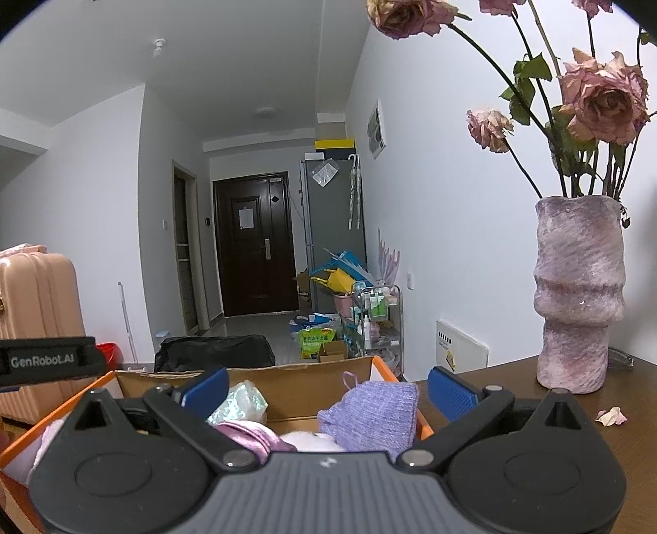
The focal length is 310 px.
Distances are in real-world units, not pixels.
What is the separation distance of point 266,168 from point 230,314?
234.2cm

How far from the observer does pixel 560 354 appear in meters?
0.29

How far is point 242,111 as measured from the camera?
319.2cm

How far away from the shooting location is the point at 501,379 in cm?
36.9

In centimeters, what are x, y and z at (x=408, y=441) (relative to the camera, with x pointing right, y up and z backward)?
(5.0, -9.2, -17.5)

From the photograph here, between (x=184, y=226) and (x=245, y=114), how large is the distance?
5.360 ft

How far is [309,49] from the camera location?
2034mm

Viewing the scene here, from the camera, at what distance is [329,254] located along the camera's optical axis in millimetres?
2798

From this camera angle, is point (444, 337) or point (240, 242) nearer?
point (444, 337)

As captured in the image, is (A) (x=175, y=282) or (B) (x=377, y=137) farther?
(A) (x=175, y=282)

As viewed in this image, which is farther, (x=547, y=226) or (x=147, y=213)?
(x=147, y=213)

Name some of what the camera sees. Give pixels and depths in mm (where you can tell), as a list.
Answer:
- pink cloth [246, 436]: 169 mm
- box [288, 382]: 325 mm
- fallen petal [612, 416]

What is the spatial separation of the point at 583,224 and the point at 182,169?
387.3 cm

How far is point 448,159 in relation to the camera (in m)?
1.02

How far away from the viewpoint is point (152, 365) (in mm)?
2384

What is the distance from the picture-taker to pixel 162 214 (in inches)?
106.80

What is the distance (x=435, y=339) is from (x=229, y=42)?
2.65 m

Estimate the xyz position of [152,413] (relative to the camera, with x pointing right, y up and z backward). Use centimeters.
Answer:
(-5.0, -3.3, -7.2)
